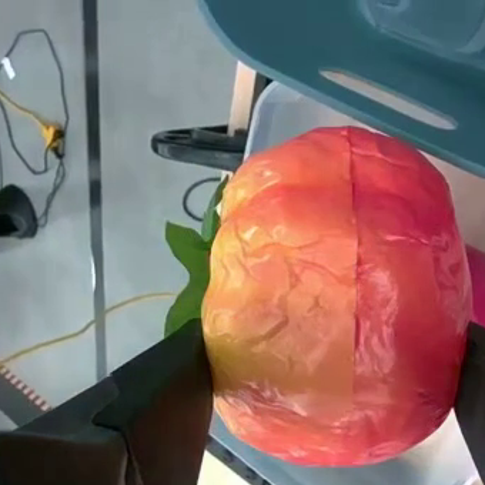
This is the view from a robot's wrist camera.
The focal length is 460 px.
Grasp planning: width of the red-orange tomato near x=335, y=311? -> 5.3 cm
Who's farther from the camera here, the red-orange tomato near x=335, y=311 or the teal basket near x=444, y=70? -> The teal basket
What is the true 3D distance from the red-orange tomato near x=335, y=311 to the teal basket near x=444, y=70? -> 12.9 cm
